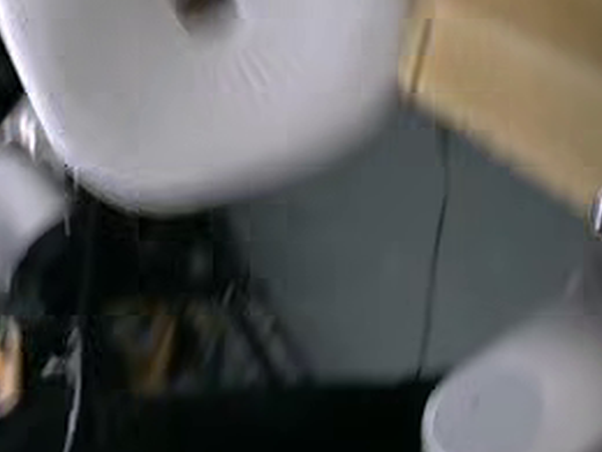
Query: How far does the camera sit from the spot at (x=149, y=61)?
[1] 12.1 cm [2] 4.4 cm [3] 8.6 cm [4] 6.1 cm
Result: 1
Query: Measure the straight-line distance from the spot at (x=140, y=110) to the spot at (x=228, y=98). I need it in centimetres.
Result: 1.2 cm
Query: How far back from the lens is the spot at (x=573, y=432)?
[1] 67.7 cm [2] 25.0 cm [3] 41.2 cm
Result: 3
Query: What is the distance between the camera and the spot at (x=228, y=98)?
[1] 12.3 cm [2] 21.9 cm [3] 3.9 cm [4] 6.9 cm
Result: 1
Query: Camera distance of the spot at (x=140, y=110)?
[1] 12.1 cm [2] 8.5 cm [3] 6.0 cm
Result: 1
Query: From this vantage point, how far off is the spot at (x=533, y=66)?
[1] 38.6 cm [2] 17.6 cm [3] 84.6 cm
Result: 1
